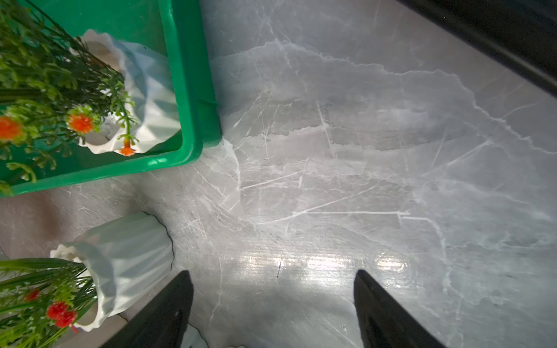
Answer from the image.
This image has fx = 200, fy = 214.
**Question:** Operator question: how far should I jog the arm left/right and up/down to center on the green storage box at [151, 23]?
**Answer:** Left: 13.7 cm / up: 12.7 cm

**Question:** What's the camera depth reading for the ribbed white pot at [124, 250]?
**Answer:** 20.3 cm

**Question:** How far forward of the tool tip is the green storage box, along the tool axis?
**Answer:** 20.0 cm

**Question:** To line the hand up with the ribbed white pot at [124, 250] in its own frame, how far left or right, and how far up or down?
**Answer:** Left: 15.5 cm / down: 7.3 cm

